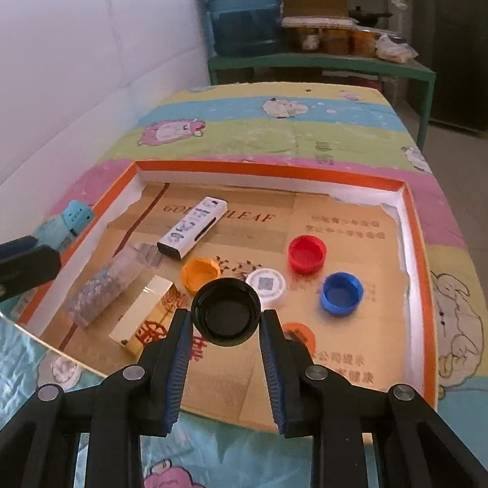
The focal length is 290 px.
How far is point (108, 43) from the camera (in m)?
0.399
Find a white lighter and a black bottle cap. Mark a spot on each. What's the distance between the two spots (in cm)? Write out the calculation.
White lighter: at (194, 229), depth ≈ 24.6 cm
Black bottle cap: at (227, 308), depth ≈ 12.5 cm
Gap across the image ≈ 5.0 cm
Depth gap = 24.6 - 12.5 = 12.1 cm
Distance = √(gap across the image² + depth gap²) = √(5.0² + 12.1²) = 13.1 cm
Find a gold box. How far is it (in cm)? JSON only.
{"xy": [142, 315], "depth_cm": 18.9}
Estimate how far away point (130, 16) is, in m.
0.431
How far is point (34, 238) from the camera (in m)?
0.143
